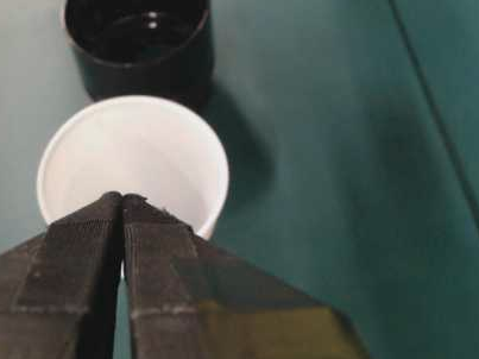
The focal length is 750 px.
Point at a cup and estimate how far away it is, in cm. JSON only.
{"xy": [137, 11], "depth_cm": 40.5}
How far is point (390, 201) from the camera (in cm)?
36.0
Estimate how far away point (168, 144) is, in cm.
32.7
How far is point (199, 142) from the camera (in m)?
0.311
